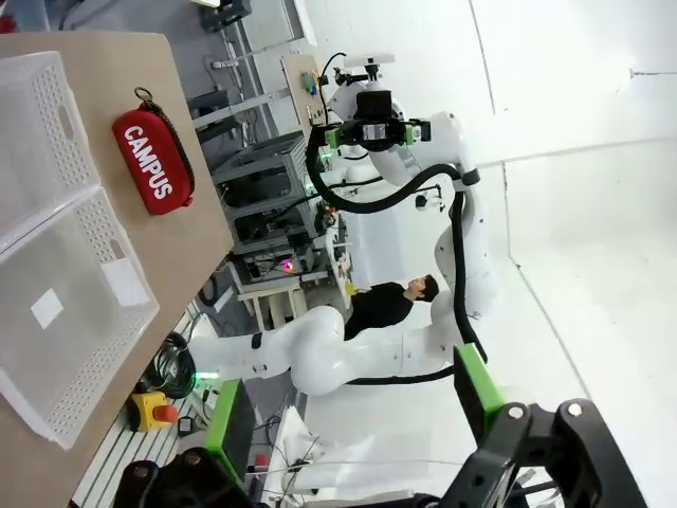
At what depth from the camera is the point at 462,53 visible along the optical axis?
3.284 m

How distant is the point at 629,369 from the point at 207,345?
2.826 m

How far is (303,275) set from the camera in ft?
9.585

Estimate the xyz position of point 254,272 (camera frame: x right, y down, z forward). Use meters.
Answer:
(-0.690, 0.106, 3.060)

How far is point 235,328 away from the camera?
276.0 cm

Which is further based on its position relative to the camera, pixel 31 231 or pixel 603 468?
pixel 31 231

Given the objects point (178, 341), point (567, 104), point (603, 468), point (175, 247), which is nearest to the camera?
point (603, 468)

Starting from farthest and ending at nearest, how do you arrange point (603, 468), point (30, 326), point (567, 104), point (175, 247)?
1. point (567, 104)
2. point (175, 247)
3. point (30, 326)
4. point (603, 468)

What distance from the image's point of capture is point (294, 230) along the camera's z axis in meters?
2.763

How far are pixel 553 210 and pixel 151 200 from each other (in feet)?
14.013

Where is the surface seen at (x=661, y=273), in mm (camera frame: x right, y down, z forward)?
(3232, 143, 2887)

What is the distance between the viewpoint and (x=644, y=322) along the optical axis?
8.121 ft

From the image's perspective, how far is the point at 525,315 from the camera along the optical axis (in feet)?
10.391

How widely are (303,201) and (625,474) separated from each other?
8.165ft

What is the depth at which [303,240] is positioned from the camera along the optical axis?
2.844 m

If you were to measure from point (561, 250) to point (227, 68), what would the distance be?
408.9cm

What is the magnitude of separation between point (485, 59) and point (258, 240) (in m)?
2.790

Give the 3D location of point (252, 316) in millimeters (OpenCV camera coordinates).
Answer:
(-717, 472, 3081)

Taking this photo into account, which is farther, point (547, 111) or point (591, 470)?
point (547, 111)

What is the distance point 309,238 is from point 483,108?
7.475ft

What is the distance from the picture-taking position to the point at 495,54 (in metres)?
3.232

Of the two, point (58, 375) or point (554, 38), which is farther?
point (554, 38)

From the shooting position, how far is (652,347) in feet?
7.291
